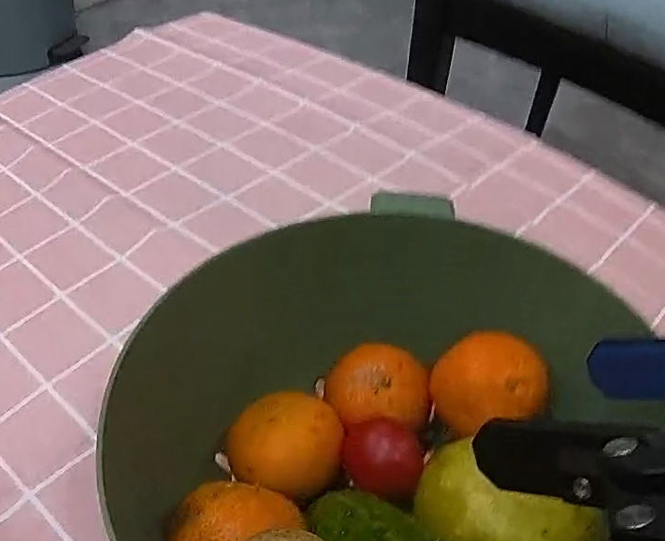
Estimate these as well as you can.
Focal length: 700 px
**Range to the spot at pixel [428, 62]? Answer in cm.**
approximately 74.7 cm

**Quick one: how much further out is the spot at pixel [221, 121] than the spot at pixel [534, 267]? Answer in cm.**
approximately 21.2 cm

**In this picture, how far from the camera is the spot at pixel [571, 187]? Answer in cm.**
approximately 44.2 cm

**how far away is the spot at pixel [333, 258] from the camera in this shot
Answer in cm.**
approximately 26.8 cm

**What's the distance from my viewpoint to the spot at pixel [195, 108]? Answer in cm.**
approximately 48.7 cm

**In three-dimensional space, how far apart are the spot at pixel [221, 121] and the spot at pixel [571, 187]? Answer in cm.**
approximately 23.9 cm

